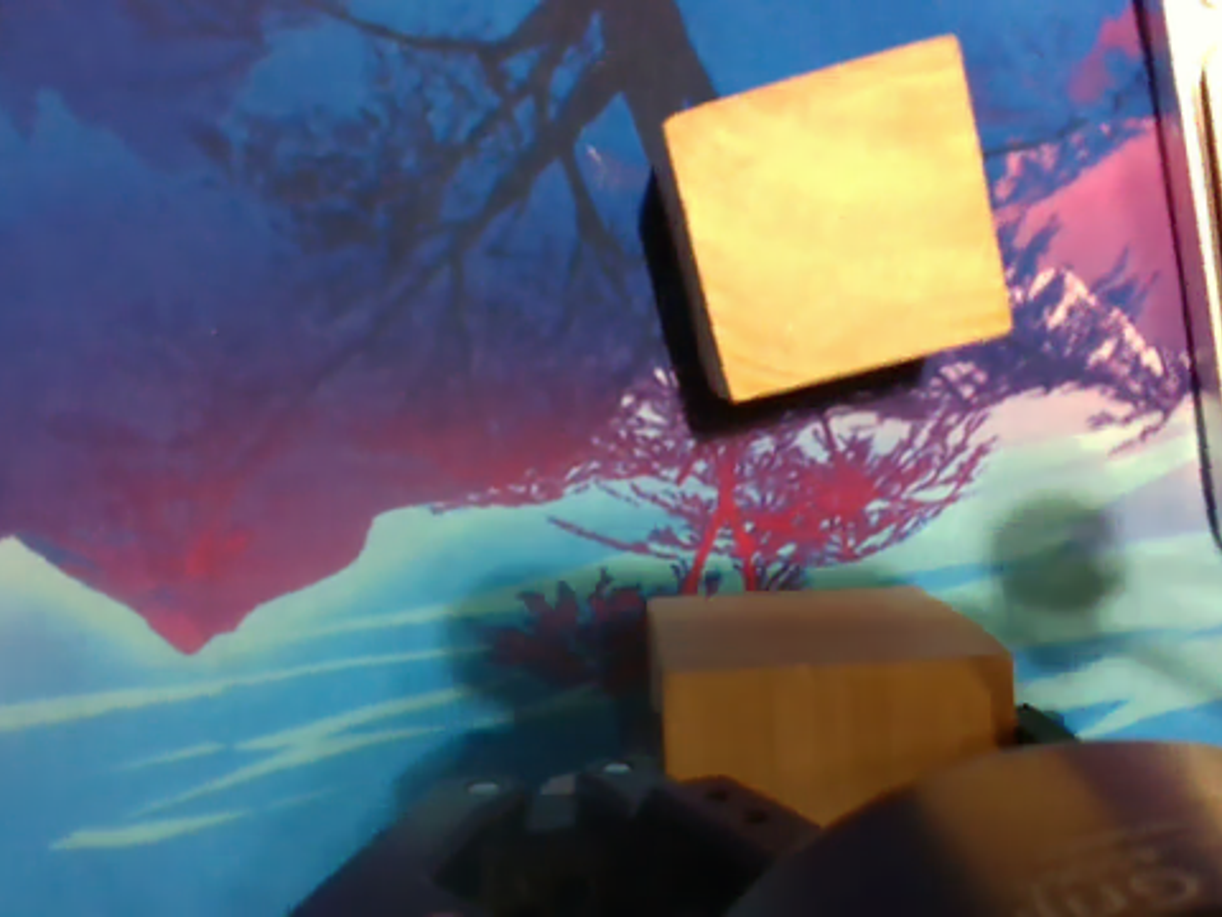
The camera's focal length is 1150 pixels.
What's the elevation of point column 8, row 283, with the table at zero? 0 cm
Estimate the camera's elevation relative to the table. 24 cm
